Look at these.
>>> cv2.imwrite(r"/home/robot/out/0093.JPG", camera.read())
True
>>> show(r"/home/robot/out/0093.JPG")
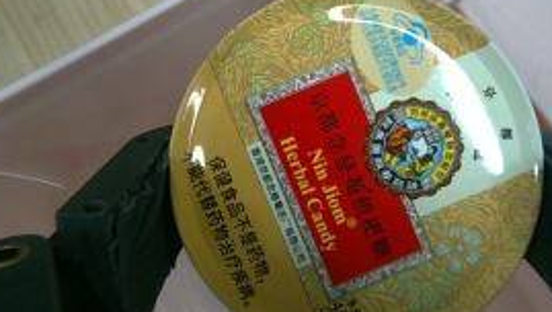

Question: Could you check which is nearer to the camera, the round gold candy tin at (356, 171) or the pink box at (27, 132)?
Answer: The round gold candy tin

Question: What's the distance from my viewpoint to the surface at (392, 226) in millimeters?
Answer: Roughly 76mm

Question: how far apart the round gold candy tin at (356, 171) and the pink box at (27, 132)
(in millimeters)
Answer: Roughly 120mm

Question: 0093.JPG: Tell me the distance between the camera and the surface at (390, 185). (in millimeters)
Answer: Roughly 76mm

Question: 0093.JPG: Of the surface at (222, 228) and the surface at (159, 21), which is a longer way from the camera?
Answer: The surface at (159, 21)

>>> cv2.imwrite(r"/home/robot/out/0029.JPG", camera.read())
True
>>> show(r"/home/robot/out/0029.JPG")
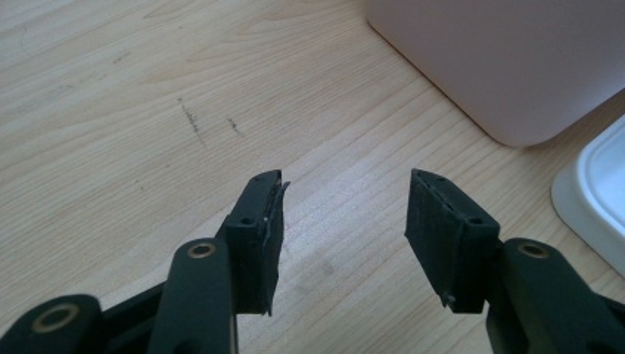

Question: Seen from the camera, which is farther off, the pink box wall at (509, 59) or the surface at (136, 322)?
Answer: The pink box wall at (509, 59)

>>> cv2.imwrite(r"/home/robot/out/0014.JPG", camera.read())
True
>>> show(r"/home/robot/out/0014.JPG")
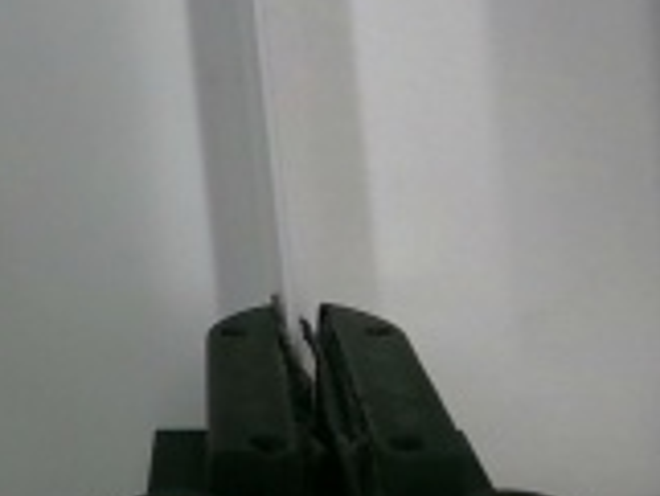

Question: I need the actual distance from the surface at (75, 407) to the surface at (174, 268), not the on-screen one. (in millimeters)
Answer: Roughly 21mm

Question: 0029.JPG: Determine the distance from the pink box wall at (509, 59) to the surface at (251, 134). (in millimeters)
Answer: Roughly 141mm

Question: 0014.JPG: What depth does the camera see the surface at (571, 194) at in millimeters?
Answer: Roughly 130mm

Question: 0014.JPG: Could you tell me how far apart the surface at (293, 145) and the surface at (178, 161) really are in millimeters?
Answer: Roughly 16mm

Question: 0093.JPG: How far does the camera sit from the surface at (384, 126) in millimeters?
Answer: Roughly 75mm

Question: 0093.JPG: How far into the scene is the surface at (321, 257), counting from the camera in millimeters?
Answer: Roughly 78mm

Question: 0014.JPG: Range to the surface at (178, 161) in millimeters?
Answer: Roughly 118mm

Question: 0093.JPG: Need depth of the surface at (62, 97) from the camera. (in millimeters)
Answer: Roughly 144mm

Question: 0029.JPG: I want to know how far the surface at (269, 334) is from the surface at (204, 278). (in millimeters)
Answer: Roughly 107mm

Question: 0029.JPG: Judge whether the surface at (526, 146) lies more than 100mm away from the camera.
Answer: Yes

